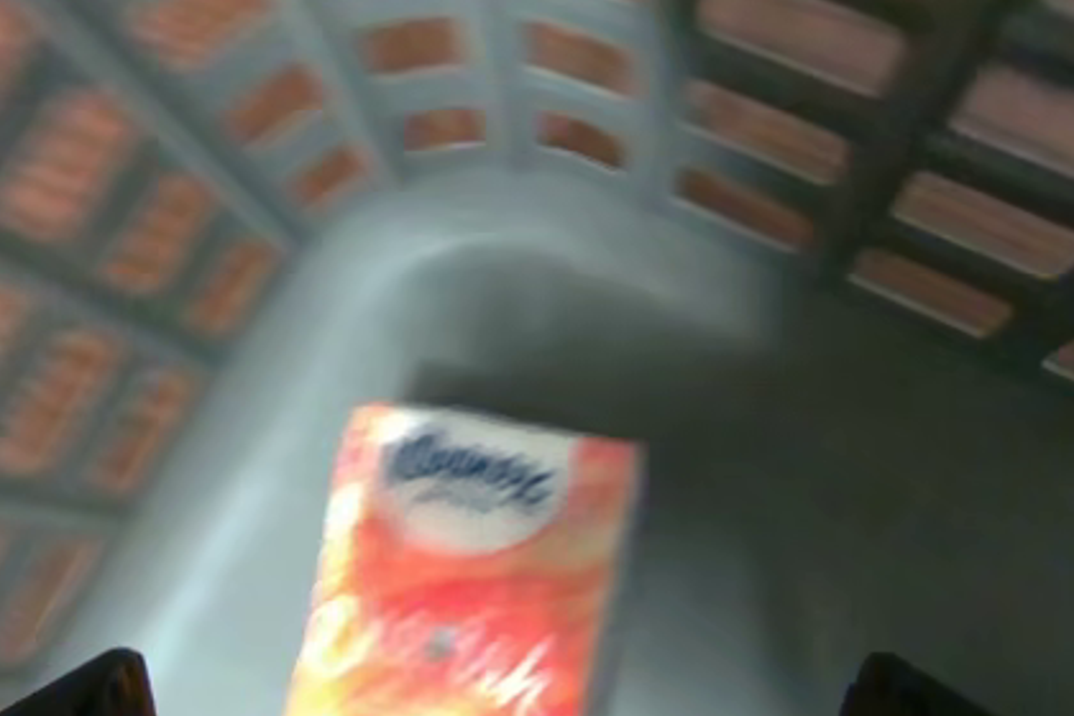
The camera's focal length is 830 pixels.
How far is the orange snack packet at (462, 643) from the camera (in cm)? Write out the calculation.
True span ≈ 4.7 cm
Opposite edges: (313, 613), (588, 669)
Span in pixels = sqrt((588 - 313)^2 + (669 - 613)^2) = 281 px
Depth = focal length * true span / span in pixels = 830 * 4.7 / 281 = 13.9 cm
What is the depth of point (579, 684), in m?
0.131
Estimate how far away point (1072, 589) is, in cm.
14.8
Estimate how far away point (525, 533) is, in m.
0.137
